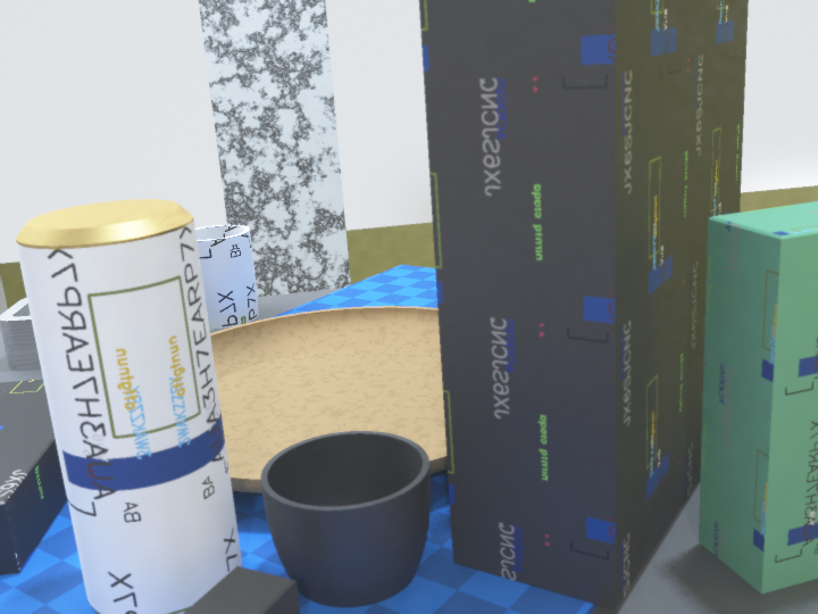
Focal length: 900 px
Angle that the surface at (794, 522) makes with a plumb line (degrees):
0
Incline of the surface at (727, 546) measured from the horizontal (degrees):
90
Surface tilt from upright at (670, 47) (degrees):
0
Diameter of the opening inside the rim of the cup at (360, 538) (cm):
5
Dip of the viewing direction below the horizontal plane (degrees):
17
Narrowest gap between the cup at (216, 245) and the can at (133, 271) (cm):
28
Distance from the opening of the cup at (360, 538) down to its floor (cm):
4
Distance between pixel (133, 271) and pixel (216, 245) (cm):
34
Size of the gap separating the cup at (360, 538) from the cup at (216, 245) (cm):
29
